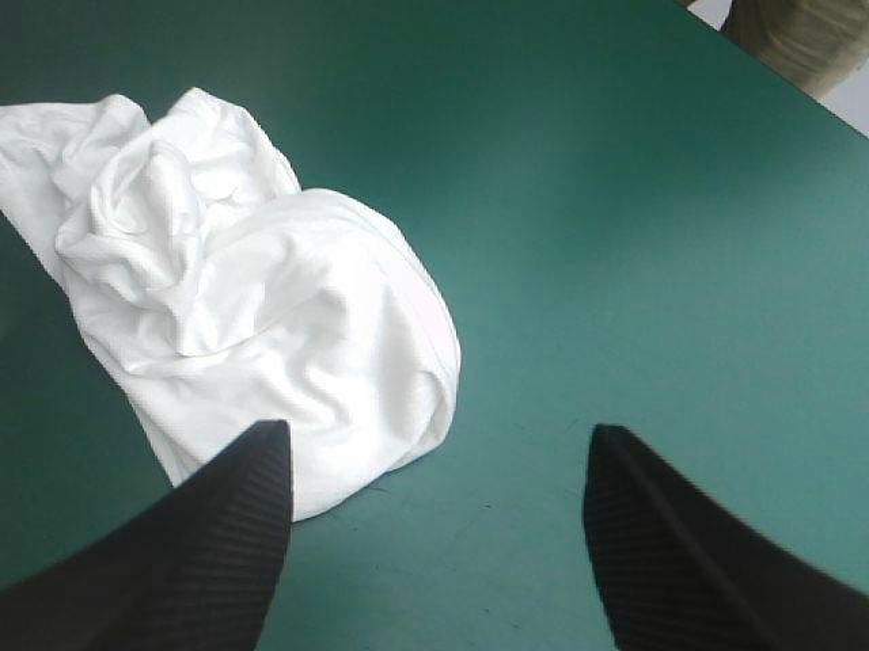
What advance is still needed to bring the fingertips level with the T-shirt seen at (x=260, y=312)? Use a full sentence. To be level with the T-shirt seen at (x=260, y=312), the gripper must still advance 0.264 m.
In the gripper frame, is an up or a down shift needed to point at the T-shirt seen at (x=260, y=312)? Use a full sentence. To aim directly at the T-shirt seen at (x=260, y=312), the end effector must shift, in its own frame, down.
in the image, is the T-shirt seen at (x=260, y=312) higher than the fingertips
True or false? True.
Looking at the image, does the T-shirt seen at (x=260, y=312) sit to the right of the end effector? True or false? False.
